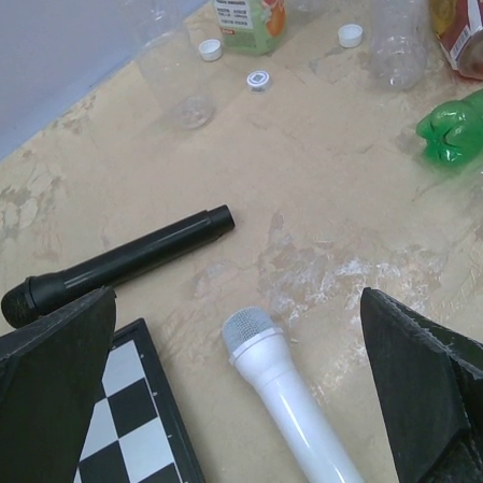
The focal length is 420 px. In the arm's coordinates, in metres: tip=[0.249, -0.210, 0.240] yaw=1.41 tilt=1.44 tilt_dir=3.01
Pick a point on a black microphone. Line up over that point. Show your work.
Black microphone: at (41, 295)
Going straight down, the gripper lands at: (299, 404)
Offset right in the picture ~ -0.232 m
Offset up in the picture ~ 0.103 m
Picture right, in the arm's axes = (cos(yaw), sin(yaw)) = (cos(1.41), sin(1.41)) = (0.160, 0.987)
Picture up, in the arm's axes = (-sin(yaw), cos(yaw)) = (-0.987, 0.160)
Move = offset right * picture right + offset up * picture up = -0.232 * (0.160, 0.987) + 0.103 * (-0.987, 0.160) = (-0.139, -0.213) m
Goal = tip + move = (0.249, -0.210) + (-0.139, -0.213) = (0.110, -0.423) m
Distance to move = sqrt((-0.139)**2 + (-0.213)**2) = 0.254 m
Lined up to begin with (within 0.02 m)? 0.254 >= 0.02, so no
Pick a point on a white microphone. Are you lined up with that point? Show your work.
White microphone: at (256, 343)
Going straight down, the gripper lands at: (299, 404)
Offset right in the picture ~ -0.028 m
Offset up in the picture ~ 0.043 m
Picture right, in the arm's axes = (cos(yaw), sin(yaw)) = (cos(1.41), sin(1.41)) = (0.160, 0.987)
Picture up, in the arm's axes = (-sin(yaw), cos(yaw)) = (-0.987, 0.160)
Move = offset right * picture right + offset up * picture up = -0.028 * (0.160, 0.987) + 0.043 * (-0.987, 0.160) = (-0.047, -0.021) m
Goal = tip + move = (0.249, -0.210) + (-0.047, -0.021) = (0.202, -0.231) m
Distance to move = sqrt((-0.047)**2 + (-0.021)**2) = 0.051 m
Lined up (within 0.02 m)? 0.051 >= 0.02, so no
